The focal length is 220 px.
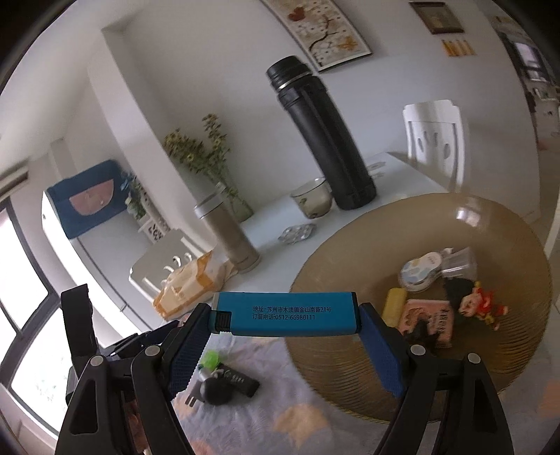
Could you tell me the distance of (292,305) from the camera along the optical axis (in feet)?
0.365

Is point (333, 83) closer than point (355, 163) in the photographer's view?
No

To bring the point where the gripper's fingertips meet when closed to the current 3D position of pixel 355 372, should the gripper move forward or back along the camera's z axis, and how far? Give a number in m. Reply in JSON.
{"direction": "forward", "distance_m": 0.038}

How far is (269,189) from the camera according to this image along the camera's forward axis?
3.181 feet

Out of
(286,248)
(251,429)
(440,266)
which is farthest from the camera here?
(286,248)

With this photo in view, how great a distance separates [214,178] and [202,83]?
18.82 inches

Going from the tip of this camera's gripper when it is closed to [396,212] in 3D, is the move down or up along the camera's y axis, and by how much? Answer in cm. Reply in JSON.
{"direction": "up", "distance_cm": 8.6}

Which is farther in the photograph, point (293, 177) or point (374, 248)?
point (293, 177)

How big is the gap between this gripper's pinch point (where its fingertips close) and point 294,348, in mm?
67

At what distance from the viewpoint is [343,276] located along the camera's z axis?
0.272 metres

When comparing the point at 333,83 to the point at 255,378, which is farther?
the point at 333,83

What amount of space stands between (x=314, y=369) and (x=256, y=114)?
0.930 meters

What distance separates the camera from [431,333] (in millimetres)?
152

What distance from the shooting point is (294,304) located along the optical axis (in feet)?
0.366

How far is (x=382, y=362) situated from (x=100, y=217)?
132.2cm

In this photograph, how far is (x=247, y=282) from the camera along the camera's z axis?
0.475 metres

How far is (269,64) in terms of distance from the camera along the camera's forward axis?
659 mm

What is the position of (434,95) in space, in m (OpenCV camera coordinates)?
(0.672, -0.676, 0.591)

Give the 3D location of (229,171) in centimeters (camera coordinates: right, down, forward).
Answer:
(-24.8, -35.9, 94.0)

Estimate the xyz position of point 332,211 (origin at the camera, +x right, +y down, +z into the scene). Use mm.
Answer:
(131, -98, 556)

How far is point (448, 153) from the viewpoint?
415 mm

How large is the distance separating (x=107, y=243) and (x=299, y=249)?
106.9cm

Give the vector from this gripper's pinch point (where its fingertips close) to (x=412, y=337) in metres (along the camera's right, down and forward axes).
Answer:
(0.111, 0.041, 0.023)

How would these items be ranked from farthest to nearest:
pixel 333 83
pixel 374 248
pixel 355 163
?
pixel 333 83, pixel 355 163, pixel 374 248

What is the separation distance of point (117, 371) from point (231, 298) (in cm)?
7.2

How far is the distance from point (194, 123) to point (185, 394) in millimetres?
1026

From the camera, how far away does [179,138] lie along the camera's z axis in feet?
2.422
